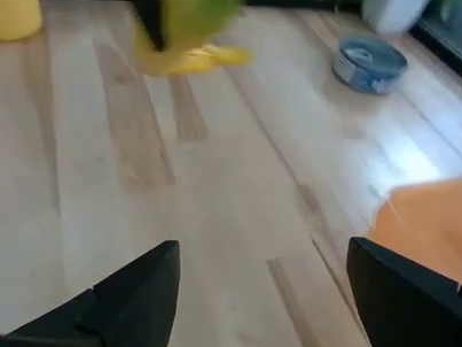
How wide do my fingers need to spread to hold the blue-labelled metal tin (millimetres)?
Roughly 75 millimeters.
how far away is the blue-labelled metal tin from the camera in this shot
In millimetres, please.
Around 435 millimeters.
